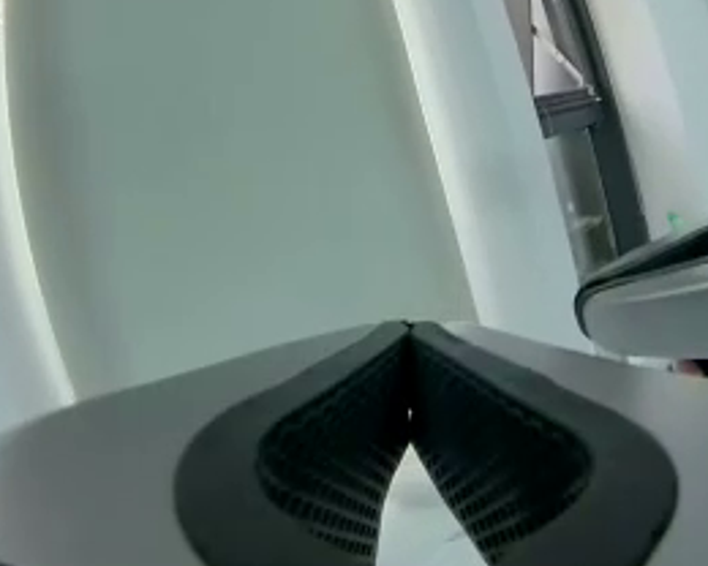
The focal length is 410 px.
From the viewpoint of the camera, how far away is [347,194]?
28.95 inches

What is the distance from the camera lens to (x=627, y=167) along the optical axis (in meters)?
1.164

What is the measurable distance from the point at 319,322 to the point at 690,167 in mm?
1154

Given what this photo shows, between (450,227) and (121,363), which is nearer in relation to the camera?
(121,363)

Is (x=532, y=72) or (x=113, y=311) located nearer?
(x=113, y=311)

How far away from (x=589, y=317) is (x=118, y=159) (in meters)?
0.654

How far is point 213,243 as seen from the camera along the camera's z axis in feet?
2.177

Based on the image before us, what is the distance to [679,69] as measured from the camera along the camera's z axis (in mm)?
922

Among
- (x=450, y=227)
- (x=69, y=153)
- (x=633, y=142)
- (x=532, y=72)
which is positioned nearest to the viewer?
(x=69, y=153)

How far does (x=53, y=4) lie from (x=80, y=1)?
0.045 metres

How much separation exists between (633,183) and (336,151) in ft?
3.523

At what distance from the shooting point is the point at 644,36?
90.4 cm

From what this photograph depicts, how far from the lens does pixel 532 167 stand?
2.182ft

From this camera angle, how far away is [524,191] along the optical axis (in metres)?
0.671

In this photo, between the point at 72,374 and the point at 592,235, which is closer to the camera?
the point at 72,374

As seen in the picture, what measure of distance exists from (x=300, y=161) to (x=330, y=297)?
24.4cm

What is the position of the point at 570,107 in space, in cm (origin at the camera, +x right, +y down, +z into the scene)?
(66.3, -49.8, 106.3)

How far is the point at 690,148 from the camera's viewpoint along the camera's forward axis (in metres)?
0.962

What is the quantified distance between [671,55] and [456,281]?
990 mm

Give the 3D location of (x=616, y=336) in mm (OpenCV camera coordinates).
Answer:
(98, 26, 145)

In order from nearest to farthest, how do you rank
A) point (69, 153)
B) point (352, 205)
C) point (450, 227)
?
point (69, 153), point (352, 205), point (450, 227)

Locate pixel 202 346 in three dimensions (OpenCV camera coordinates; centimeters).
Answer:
(-24.0, 11.0, 68.4)

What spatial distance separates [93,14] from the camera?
0.510 meters
